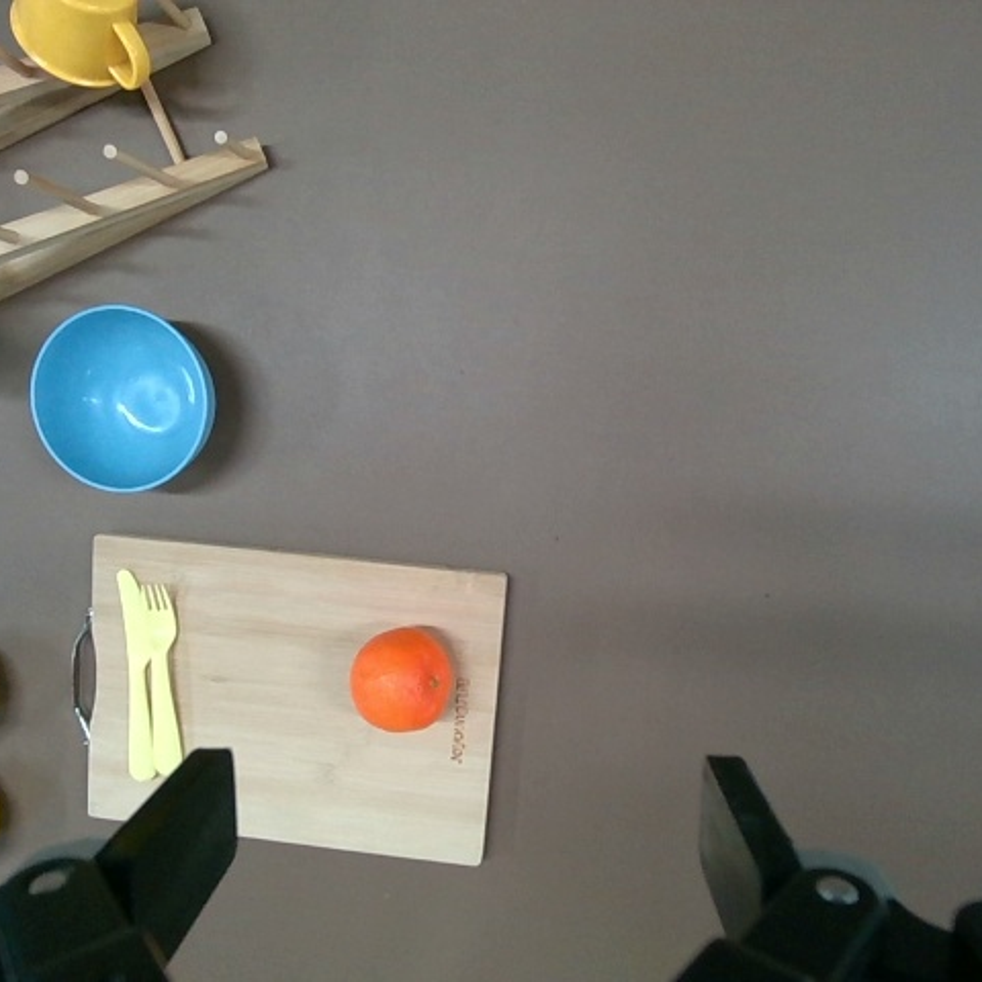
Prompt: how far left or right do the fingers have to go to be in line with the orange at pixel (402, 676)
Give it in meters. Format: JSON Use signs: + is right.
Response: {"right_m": -0.072}

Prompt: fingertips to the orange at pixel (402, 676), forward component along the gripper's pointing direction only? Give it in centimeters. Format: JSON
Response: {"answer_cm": 37.9}

